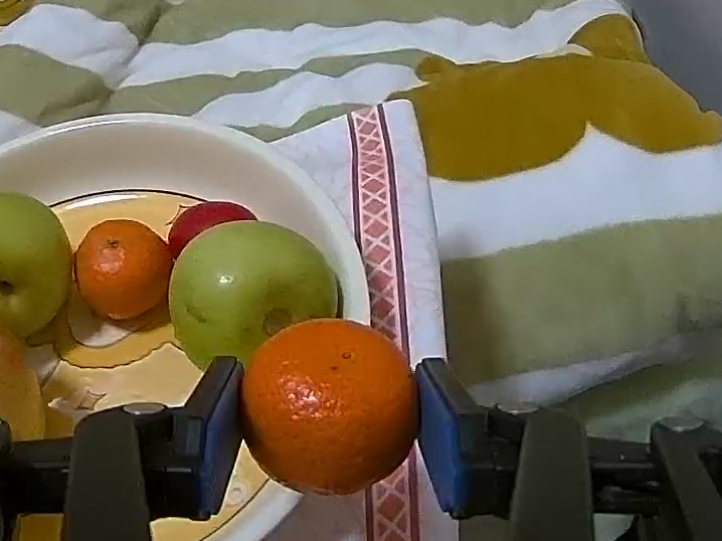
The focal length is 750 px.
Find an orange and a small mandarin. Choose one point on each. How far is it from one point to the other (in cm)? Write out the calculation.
Orange: at (330, 405), depth ≈ 11.9 cm
Small mandarin: at (121, 266), depth ≈ 25.4 cm
Gap across the image ≈ 7.2 cm
Depth gap = 25.4 − 11.9 = 13.5 cm
Total distance = √(gap across the image² + depth gap²) = √(7.2² + 13.5²) = 15.3 cm
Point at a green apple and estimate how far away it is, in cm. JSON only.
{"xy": [2, 257], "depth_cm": 23.6}
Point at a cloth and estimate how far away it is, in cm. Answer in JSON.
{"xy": [393, 222], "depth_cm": 29.5}
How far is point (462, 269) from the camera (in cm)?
42.1
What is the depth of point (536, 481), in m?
0.078
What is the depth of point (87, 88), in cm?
65.8
